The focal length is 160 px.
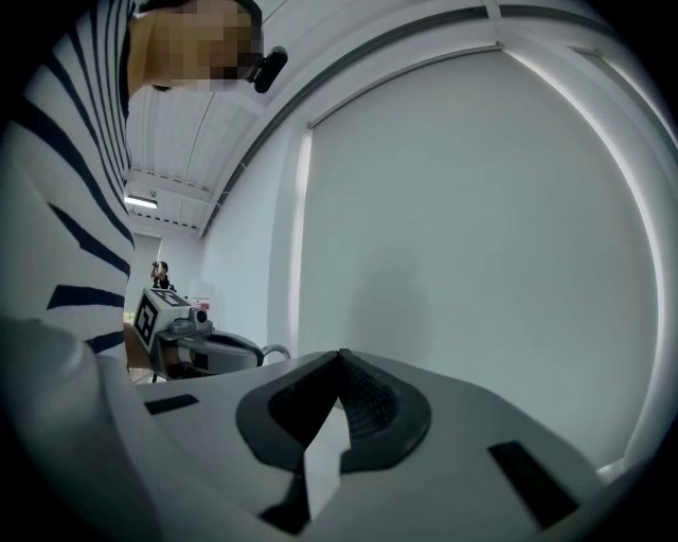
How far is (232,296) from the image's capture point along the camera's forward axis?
979 mm

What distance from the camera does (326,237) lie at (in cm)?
74.0

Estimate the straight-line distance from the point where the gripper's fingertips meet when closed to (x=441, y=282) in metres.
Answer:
0.440

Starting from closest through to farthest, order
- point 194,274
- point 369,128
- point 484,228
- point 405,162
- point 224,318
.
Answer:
1. point 484,228
2. point 405,162
3. point 369,128
4. point 224,318
5. point 194,274

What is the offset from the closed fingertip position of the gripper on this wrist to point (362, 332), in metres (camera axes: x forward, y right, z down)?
(0.441, 0.088, 0.174)

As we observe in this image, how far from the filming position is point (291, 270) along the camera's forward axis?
813 mm

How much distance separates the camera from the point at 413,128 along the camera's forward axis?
537 mm

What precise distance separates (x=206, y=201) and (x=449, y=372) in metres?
3.512

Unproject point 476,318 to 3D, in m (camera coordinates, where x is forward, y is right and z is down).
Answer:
(0.349, 0.370, 0.132)

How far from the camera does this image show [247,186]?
125.2 cm

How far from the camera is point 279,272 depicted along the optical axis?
751 millimetres

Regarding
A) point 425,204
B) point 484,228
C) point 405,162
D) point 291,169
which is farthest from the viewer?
point 291,169

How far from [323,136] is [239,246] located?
99.6 cm

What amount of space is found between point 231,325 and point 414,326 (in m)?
1.110

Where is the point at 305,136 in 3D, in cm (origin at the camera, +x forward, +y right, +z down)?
(102.4, -27.1, -104.7)

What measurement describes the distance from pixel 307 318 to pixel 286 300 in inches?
5.61

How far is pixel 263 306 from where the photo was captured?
687 mm

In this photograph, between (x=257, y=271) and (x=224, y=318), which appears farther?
(x=224, y=318)

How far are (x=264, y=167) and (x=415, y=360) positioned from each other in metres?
1.476

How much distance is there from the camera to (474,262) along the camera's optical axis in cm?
37.5

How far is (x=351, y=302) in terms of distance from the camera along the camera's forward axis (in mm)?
599

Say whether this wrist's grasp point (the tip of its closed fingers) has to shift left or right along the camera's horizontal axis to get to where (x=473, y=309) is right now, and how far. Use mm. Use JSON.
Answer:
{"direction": "right", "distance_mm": 370}

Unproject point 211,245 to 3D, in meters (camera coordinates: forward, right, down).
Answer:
(2.070, -1.991, -0.382)

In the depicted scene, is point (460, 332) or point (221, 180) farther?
point (221, 180)

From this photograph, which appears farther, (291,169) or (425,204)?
(291,169)

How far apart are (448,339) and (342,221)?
0.595 meters

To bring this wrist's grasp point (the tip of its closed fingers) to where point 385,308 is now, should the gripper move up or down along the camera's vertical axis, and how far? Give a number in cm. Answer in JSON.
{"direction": "down", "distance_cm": 7.7}
